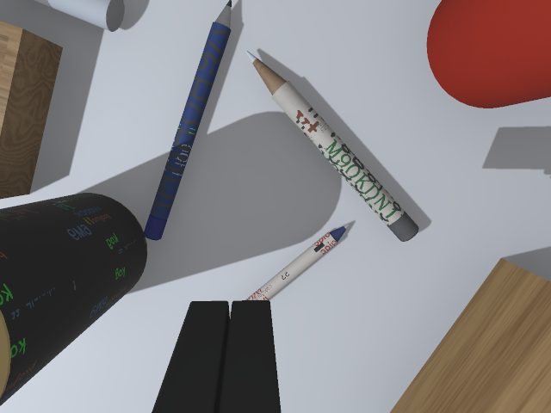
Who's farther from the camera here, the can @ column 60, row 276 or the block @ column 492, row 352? the block
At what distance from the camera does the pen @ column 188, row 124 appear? 20.7 cm
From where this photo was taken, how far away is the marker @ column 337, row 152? 20.5 cm
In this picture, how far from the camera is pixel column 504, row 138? 21.4 cm
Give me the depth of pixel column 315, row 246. 21.8 cm
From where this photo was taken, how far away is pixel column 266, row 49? 21.1 cm
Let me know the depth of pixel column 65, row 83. 21.6 cm
